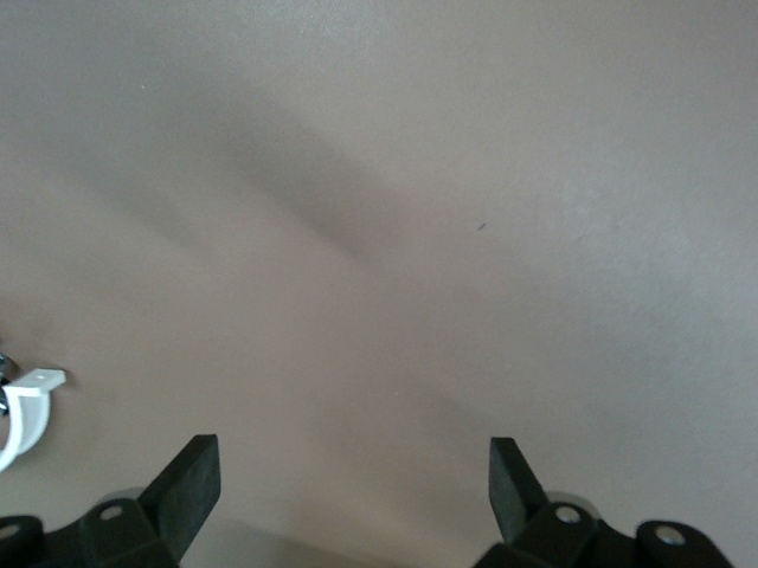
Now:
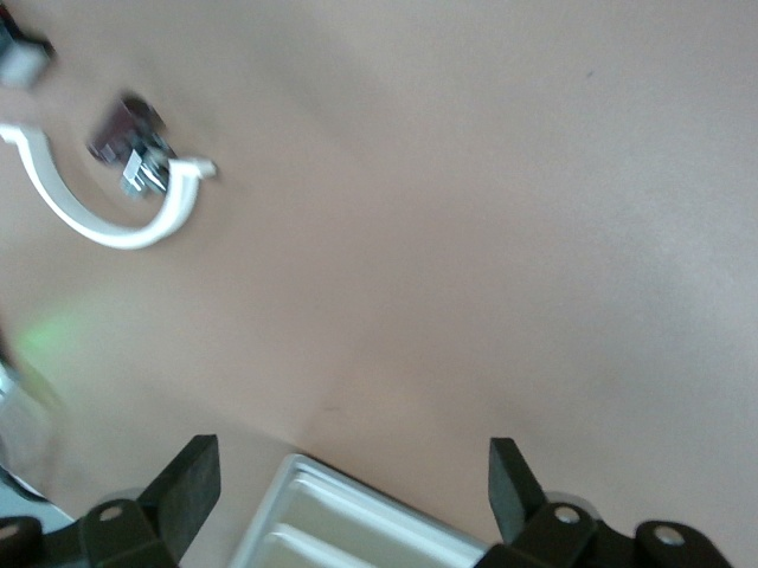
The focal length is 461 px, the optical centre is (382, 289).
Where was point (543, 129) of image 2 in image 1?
[435, 292]
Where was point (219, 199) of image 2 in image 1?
[80, 406]
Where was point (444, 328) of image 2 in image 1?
[375, 512]
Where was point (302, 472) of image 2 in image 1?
out of view
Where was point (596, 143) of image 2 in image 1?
[500, 300]
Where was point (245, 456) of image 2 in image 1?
out of view
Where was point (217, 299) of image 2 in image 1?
hidden
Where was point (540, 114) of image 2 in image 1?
[429, 276]
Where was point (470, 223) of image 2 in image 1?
[377, 399]
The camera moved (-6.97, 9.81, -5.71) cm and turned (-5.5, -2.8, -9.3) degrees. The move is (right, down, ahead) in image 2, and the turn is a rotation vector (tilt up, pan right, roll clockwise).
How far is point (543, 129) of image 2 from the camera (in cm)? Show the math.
Same point in image 1: (435, 292)
Lens distortion: small
Without the rotation = (435, 292) rotated by (5.5, 2.8, 9.3) degrees = (461, 258)
Disparity in y = 258 - 129 = 129 px
Pixels from centre = 258 - 289 = -31 px
Depth = (focal length * move down - pixels from centre * move ahead) / disparity = (461 * 9.81 - (-31) * (-5.71)) / 129 = (4522.41 - 177.01) / 129 = 4345.4 / 129 = 33.7 cm
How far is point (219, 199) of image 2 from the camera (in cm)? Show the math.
Same point in image 1: (80, 406)
Lens distortion: small
Without the rotation = (80, 406) rotated by (5.5, 2.8, 9.3) degrees = (105, 311)
Disparity in x = 105 - 219 = -114 px
Pixels from centre = 105 - 382 = -277 px
Depth = (focal length * move right - pixels from centre * move ahead) / disparity = (461 * (-6.97) - (-277) * (-5.71)) / (-114) = (-3213.17 - 1581.67) / (-114) = -4794.84 / (-114) = 42.1 cm
